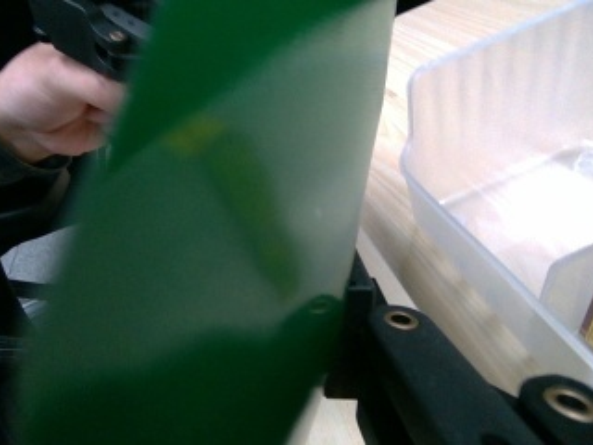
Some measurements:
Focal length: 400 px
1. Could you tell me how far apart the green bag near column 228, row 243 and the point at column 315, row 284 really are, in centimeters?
2.2 cm
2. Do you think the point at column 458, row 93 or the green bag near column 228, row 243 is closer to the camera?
the green bag near column 228, row 243
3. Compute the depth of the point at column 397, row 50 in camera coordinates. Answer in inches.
17.3 in
